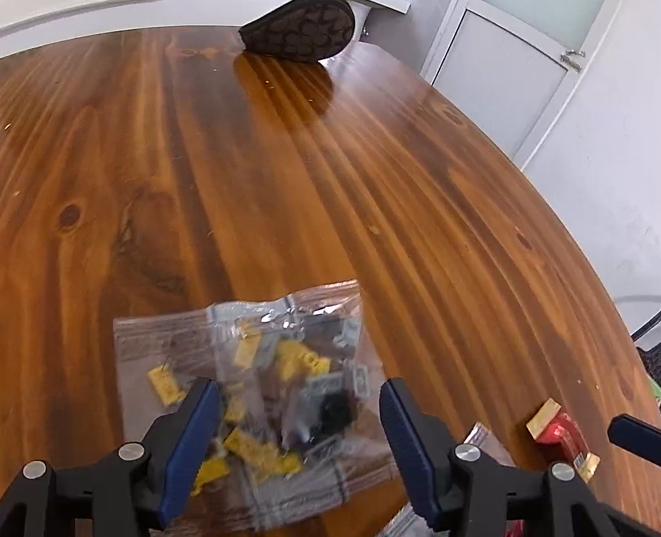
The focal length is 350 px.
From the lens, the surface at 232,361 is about 5.4 inches away.
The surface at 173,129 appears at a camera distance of 9.0 inches.
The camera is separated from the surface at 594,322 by 9.8 inches.
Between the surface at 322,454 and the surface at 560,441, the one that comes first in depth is the surface at 322,454.
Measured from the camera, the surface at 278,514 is 4.2 inches away.
